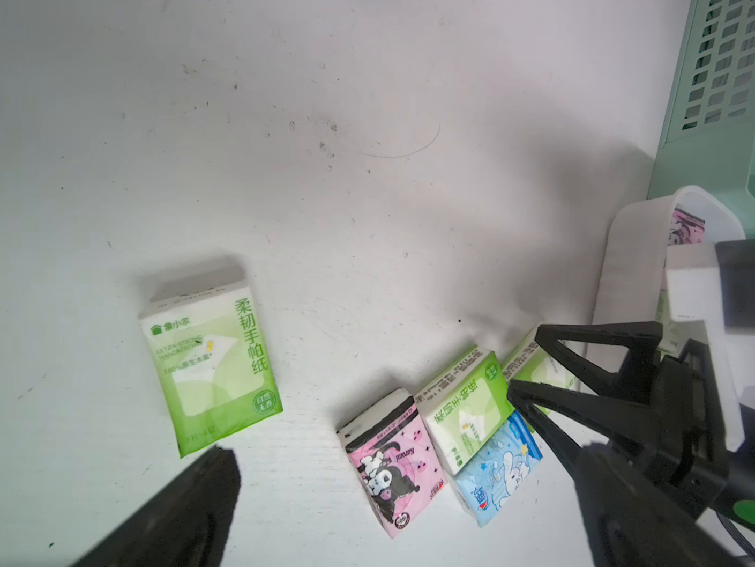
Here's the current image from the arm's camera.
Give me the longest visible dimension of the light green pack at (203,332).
My estimate is 2.9 in.

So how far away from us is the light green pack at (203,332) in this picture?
7.4 in, roughly.

